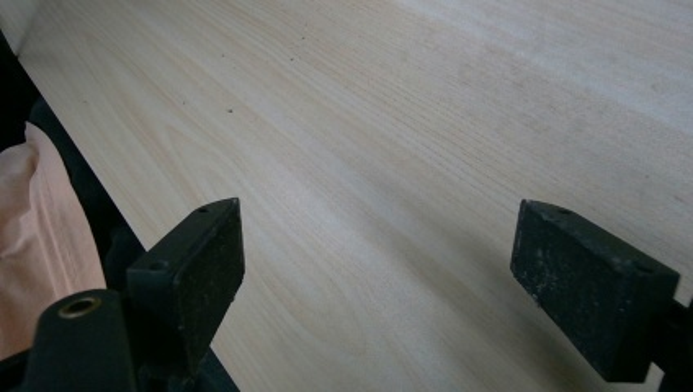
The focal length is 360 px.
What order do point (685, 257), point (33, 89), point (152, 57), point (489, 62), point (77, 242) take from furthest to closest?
point (33, 89), point (77, 242), point (152, 57), point (489, 62), point (685, 257)

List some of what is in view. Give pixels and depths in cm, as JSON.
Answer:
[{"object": "forearm", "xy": [36, 245], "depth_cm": 28.1}]

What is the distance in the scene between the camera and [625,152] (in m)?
0.116

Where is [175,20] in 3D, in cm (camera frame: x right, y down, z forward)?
(-11.3, -11.6, 23.4)

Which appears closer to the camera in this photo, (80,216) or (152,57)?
(152,57)

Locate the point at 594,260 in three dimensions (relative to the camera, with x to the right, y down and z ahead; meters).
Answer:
(0.049, 0.013, 0.069)

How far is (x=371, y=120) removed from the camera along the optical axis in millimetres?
159

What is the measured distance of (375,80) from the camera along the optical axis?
16.1 centimetres

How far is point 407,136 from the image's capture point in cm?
15.0

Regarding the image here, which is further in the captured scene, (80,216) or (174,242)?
(80,216)

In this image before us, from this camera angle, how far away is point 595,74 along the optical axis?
122 millimetres

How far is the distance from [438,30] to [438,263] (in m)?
0.098

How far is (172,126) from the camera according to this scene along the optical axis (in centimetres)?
22.0

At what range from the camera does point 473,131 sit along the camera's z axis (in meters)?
0.138

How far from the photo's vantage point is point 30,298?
0.885 ft

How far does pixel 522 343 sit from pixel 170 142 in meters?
0.211

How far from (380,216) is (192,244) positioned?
90mm

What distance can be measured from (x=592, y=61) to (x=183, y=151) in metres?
0.204
